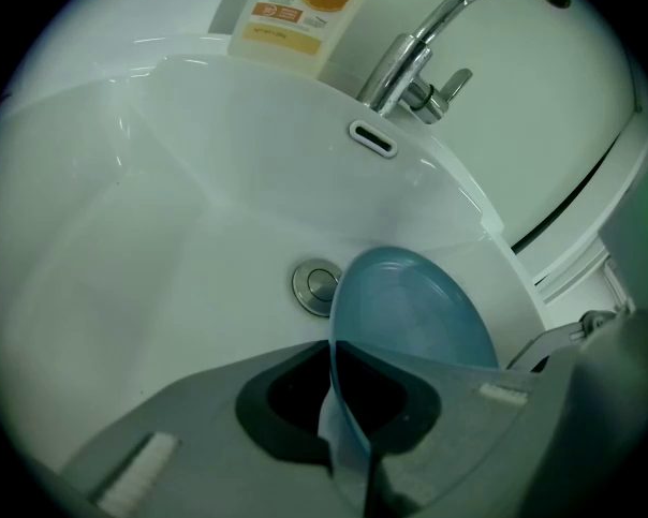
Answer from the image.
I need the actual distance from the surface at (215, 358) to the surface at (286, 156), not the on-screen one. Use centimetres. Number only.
17.4
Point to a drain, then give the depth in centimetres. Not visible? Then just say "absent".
(315, 284), 15.2 centimetres
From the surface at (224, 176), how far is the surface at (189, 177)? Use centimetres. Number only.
3.9
